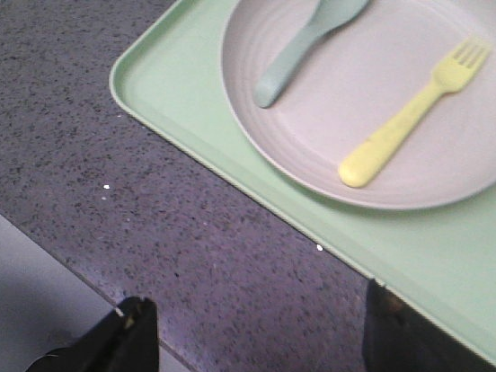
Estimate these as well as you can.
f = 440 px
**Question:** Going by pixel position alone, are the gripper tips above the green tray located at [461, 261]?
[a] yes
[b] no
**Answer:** b

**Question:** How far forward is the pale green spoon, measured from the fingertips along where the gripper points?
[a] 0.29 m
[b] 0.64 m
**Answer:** a

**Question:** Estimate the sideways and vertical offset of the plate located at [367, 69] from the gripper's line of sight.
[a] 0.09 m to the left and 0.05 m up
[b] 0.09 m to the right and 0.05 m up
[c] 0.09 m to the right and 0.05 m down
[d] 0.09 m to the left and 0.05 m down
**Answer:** b

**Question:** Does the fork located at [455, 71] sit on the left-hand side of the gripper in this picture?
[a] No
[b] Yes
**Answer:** a

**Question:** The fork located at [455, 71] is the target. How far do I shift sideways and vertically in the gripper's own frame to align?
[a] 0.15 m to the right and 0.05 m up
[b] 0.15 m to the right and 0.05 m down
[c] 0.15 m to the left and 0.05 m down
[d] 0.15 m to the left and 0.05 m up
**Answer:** a

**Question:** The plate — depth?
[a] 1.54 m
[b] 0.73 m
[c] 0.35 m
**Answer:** c

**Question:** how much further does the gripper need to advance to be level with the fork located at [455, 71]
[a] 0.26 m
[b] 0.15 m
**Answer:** a

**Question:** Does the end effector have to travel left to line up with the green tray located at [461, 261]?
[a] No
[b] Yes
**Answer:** a

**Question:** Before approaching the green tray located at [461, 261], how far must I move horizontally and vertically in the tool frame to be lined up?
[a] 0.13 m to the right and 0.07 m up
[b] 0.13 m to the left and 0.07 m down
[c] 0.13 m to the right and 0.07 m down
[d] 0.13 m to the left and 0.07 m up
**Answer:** c

